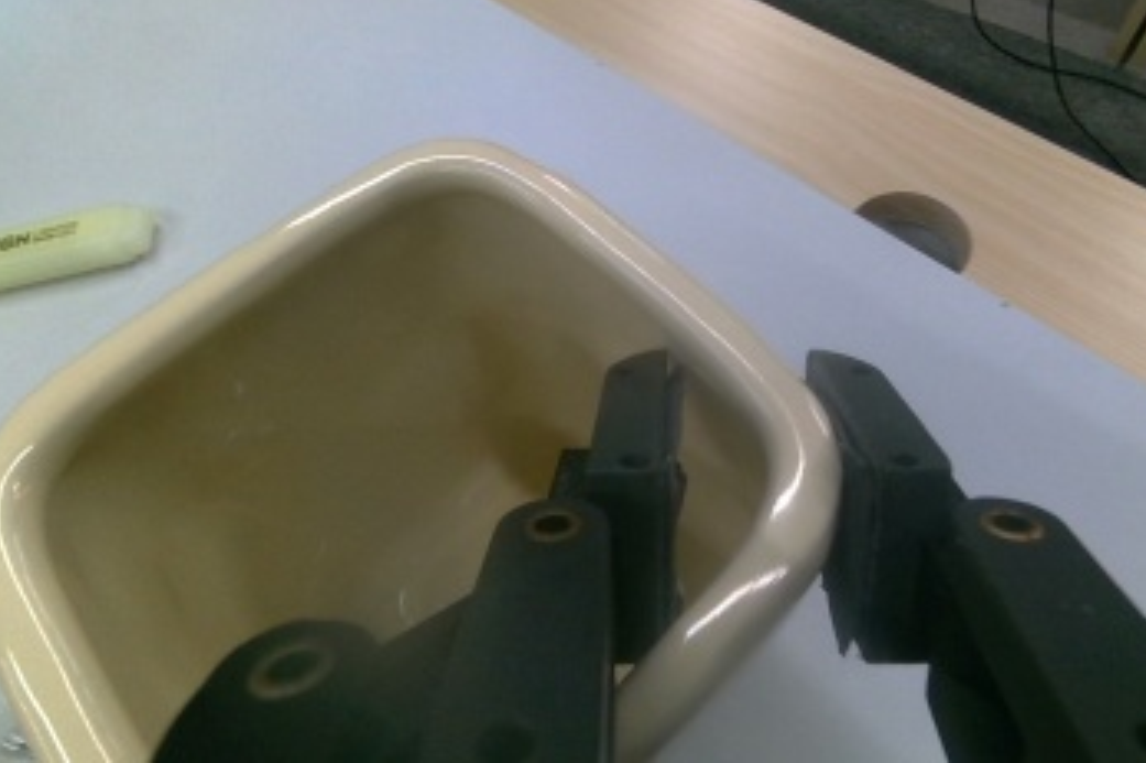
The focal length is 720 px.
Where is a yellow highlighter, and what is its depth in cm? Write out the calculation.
Location: (97, 239)
Endpoints: (56, 220), (68, 275)
Apparent size = √((68 − 56)² + (275 − 220)²) = 56 px
True size ≈ 2.1 cm
Depth = focal length × true size / apparent size = 720 × 2.1 / 56 = 27.0 cm
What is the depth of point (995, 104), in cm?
121.3
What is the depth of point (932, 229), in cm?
29.2
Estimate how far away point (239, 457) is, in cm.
9.2
